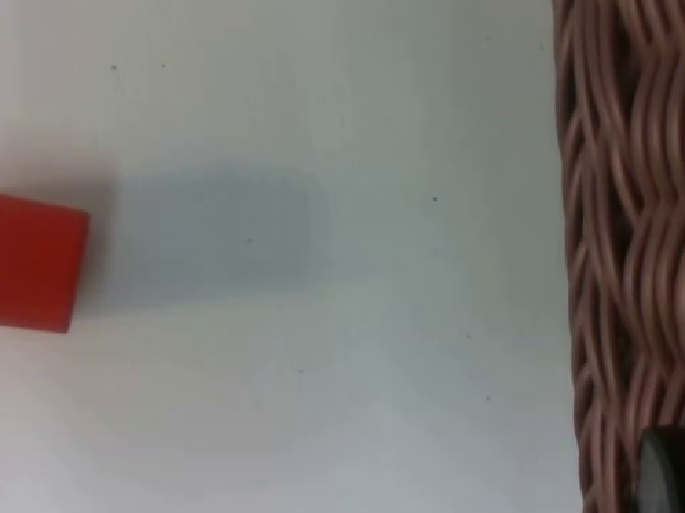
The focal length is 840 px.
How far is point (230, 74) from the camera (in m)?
0.250
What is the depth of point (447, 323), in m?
0.285
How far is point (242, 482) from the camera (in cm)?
25.1
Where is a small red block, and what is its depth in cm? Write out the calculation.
Location: (18, 257)
Opposite edges: (6, 325), (27, 199)
Size in pixels = √((27 − 6)² + (325 − 199)²) = 128 px
Real size ≈ 3.0 cm
Distance from the camera = focal length × real size ÷ size in pixels = 840 × 3.0 ÷ 128 = 19.7 cm
